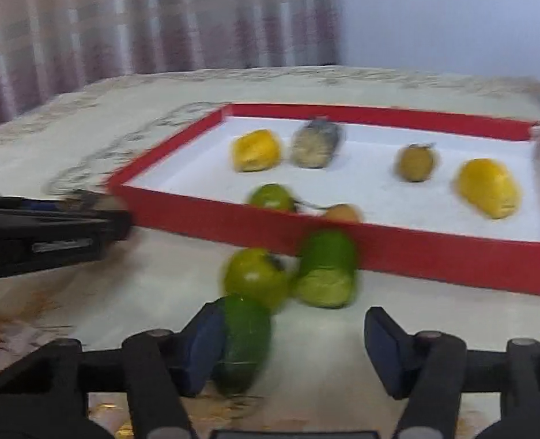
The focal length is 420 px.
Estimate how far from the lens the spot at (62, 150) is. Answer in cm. 49.8 centimeters.
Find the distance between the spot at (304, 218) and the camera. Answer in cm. 23.4 centimeters.
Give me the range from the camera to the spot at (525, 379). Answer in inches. 2.6 inches.
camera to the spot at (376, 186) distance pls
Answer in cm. 32.1 centimeters.
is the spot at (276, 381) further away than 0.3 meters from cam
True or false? False.
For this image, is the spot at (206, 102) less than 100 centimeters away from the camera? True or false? True.
